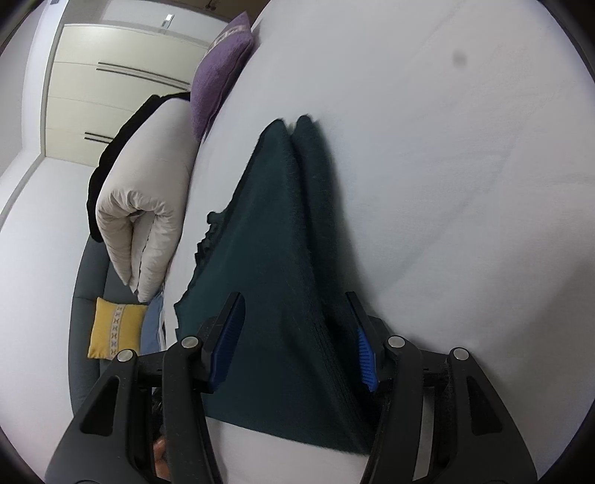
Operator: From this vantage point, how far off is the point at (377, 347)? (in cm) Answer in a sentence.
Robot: From the lens, the point at (377, 347) is about 7.4 cm away.
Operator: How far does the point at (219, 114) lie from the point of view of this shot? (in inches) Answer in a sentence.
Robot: The z-distance from the camera to the point at (219, 114) is 26.1 in.
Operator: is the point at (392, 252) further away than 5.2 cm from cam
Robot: Yes
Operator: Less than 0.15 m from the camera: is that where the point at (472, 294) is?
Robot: Yes
